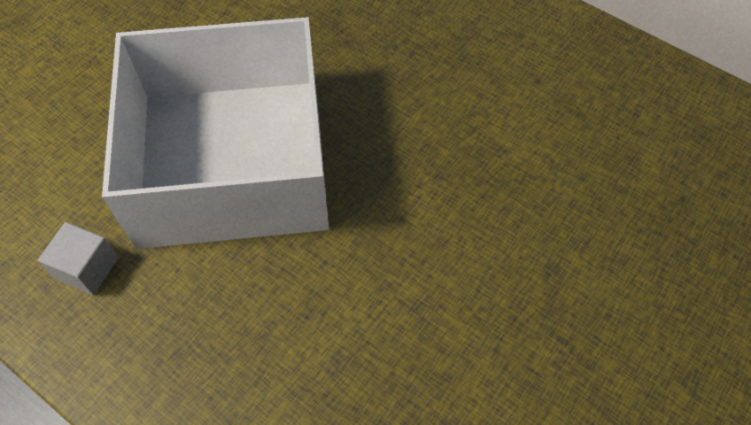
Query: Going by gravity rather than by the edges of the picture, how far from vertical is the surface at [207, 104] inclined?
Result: 90°.
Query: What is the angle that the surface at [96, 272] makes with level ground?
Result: 90°.
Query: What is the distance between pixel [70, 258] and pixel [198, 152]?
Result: 14cm.
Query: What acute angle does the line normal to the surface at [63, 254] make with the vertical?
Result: 0°.
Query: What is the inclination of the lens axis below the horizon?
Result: 61°.
